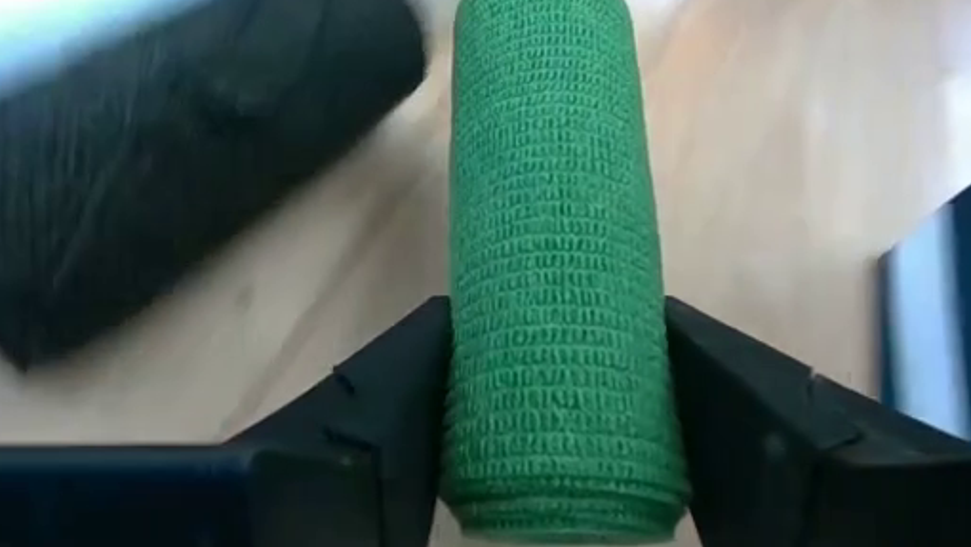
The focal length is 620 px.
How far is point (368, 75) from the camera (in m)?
0.13
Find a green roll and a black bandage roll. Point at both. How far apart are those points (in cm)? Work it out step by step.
Green roll: at (564, 452), depth ≈ 7.5 cm
Black bandage roll: at (56, 204), depth ≈ 9.2 cm
Gap across the image ≈ 8.1 cm
Depth gap = 9.2 - 7.5 = 1.7 cm
Total distance = √(gap across the image² + depth gap²) = √(8.1² + 1.7²) = 8.3 cm
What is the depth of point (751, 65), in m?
0.25
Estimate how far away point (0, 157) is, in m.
0.09
